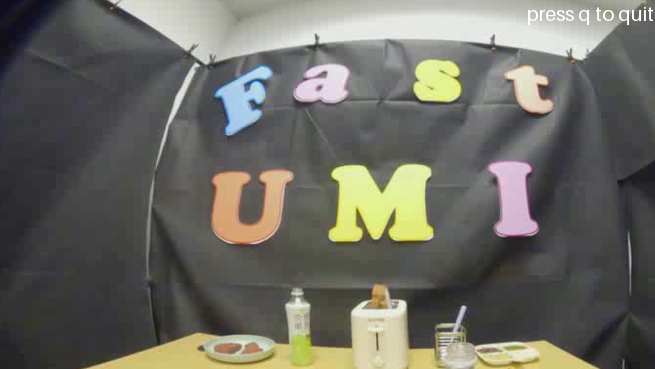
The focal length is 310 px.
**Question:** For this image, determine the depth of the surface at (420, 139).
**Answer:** 100.9 cm

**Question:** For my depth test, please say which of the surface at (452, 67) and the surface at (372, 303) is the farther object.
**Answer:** the surface at (452, 67)

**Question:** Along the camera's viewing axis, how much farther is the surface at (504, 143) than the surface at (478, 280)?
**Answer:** 14.5 cm

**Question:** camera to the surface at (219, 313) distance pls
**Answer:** 95.8 cm

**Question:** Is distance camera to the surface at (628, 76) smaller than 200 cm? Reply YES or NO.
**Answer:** YES

